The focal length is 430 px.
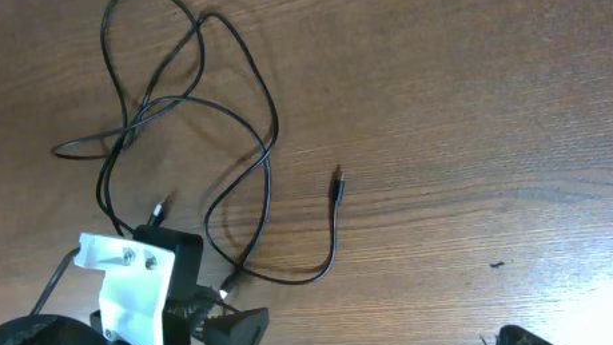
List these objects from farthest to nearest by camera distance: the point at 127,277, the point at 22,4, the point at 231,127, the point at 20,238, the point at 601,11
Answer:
the point at 20,238 > the point at 22,4 > the point at 231,127 > the point at 601,11 > the point at 127,277

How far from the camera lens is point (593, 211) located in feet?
1.014

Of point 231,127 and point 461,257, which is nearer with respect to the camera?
point 461,257

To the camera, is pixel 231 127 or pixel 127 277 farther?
pixel 231 127

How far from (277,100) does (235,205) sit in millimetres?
96

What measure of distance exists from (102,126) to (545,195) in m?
0.369

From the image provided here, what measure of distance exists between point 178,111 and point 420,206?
0.214m

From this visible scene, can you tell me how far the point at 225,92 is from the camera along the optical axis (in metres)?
0.356

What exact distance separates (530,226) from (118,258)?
28.5 cm

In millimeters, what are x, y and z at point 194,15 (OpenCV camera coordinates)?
(-91, -127, 351)

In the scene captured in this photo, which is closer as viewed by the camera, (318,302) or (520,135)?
(520,135)

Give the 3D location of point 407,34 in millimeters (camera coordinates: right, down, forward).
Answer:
(73, -99, 317)

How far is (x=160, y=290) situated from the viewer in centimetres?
24.6

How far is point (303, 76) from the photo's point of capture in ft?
1.113

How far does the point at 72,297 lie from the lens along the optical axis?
0.430 meters

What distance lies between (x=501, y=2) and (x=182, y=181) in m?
0.282

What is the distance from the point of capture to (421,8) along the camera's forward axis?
1.026ft

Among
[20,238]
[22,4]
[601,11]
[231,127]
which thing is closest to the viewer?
[601,11]

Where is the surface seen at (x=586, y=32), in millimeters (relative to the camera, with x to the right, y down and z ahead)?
(184, -91, 292)

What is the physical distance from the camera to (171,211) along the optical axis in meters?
0.386

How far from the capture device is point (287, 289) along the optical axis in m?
0.373

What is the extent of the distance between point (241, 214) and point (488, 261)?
0.657ft

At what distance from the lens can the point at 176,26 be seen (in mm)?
356
